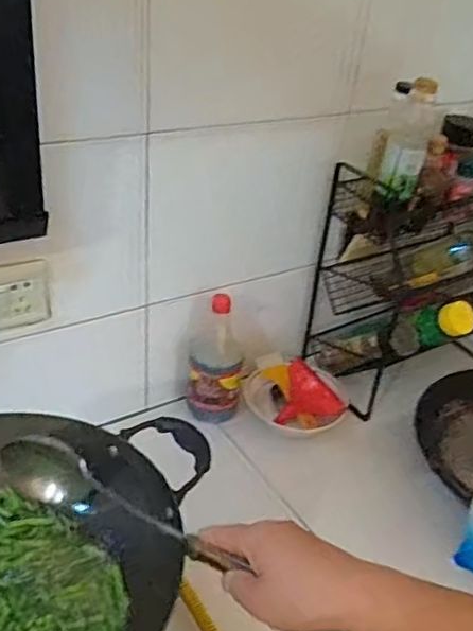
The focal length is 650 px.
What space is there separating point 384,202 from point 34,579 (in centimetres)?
69.5

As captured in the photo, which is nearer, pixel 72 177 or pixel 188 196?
pixel 72 177

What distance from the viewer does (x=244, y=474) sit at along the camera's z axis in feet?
3.241

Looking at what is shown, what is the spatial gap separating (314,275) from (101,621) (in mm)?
700

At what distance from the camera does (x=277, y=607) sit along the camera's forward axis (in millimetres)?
418

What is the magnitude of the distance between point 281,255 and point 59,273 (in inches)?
16.44

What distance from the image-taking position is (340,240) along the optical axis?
1.085 meters

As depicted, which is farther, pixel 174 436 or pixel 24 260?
pixel 24 260

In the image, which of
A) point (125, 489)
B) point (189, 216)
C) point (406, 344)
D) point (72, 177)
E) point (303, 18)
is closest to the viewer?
point (125, 489)

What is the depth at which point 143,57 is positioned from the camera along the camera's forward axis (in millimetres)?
775

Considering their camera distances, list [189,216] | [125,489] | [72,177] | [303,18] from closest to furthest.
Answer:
[125,489] → [72,177] → [303,18] → [189,216]

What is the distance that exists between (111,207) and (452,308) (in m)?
0.548

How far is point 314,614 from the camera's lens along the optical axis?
16.06 inches

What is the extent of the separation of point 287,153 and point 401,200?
0.693 feet

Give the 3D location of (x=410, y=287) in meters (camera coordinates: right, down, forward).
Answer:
(0.280, -0.043, 1.038)

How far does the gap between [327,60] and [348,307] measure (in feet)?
1.261

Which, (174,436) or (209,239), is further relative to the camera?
(209,239)

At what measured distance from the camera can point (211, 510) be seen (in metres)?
0.991

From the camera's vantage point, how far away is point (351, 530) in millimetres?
981

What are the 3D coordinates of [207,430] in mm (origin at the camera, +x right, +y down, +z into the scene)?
(-47, 186, 1037)

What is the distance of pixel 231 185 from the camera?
111.0 cm

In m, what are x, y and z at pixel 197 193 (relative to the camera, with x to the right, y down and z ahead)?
(-0.066, -0.206, 1.125)

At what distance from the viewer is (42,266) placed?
2.732 feet
